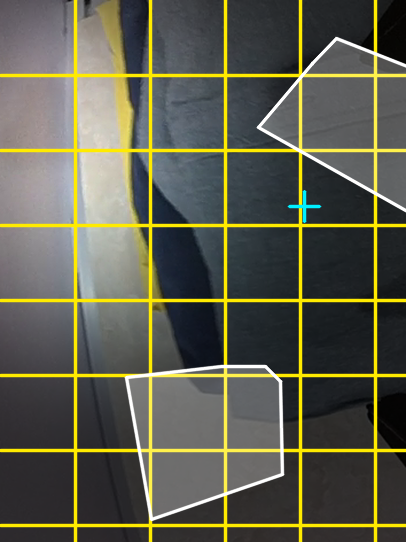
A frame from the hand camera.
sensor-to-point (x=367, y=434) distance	0.277 metres
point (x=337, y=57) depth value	0.138 metres
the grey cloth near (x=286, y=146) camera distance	0.149 metres
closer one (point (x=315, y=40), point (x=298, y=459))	Point (x=315, y=40)
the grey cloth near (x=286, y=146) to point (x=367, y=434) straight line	0.243 metres
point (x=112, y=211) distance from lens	0.309 metres
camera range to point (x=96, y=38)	0.289 metres
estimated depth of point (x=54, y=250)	0.309 metres
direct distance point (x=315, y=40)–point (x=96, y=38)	0.228 metres
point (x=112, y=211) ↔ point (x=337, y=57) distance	0.218 metres
